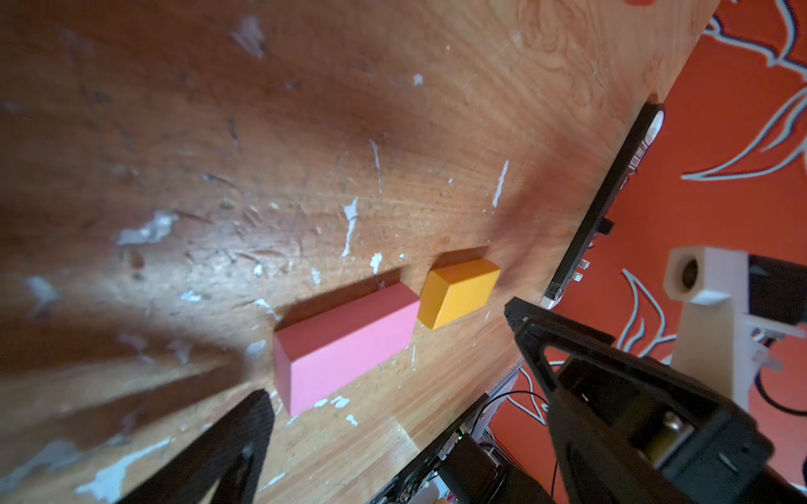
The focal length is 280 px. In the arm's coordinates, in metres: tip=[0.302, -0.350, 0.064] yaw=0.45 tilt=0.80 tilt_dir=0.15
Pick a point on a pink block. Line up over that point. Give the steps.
Pink block: pixel (345, 345)
Going straight down, the gripper lands at: (361, 350)
Error right in the image ≈ -0.004 m
Error up in the image ≈ 0.008 m
Image right, in the arm's axes = (cos(yaw), sin(yaw)) = (cos(0.45), sin(0.45)) = (0.900, 0.435)
Image up, in the arm's axes = (-sin(yaw), cos(yaw)) = (-0.435, 0.900)
Move = error right × image right + error up × image up = -0.004 × (0.900, 0.435) + 0.008 × (-0.435, 0.900) = (-0.007, 0.005) m
Target = tip + move = (0.302, -0.350) + (-0.007, 0.005) = (0.295, -0.345) m
Length of the move = √((-0.007)² + 0.005²) = 0.009 m
Lined up already (within 0.02 m)? 0.009 < 0.02, so yes
